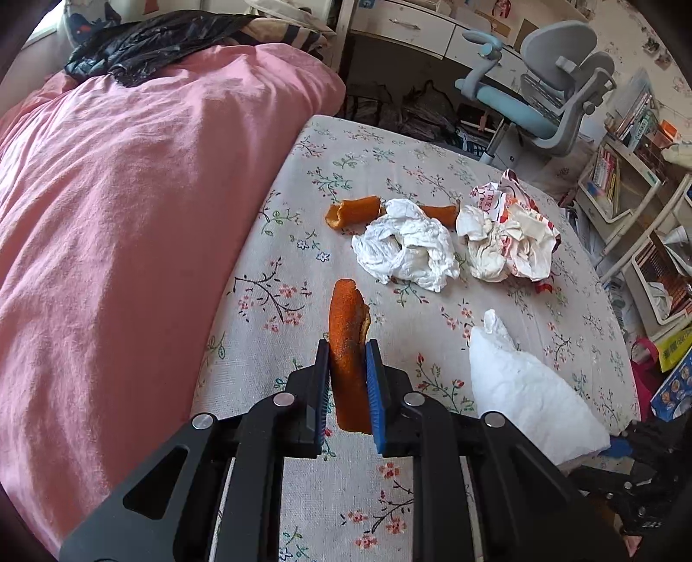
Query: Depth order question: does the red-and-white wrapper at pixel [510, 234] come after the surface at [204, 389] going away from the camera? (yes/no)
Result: yes
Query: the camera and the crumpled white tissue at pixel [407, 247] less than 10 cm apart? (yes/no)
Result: no
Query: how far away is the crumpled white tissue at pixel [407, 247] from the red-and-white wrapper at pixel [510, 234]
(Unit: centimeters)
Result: 10.1 cm
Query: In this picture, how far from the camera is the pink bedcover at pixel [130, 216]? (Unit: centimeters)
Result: 11.6 cm
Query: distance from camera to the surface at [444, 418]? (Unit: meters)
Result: 0.068 m
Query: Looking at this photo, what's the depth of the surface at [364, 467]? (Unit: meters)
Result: 0.113 m
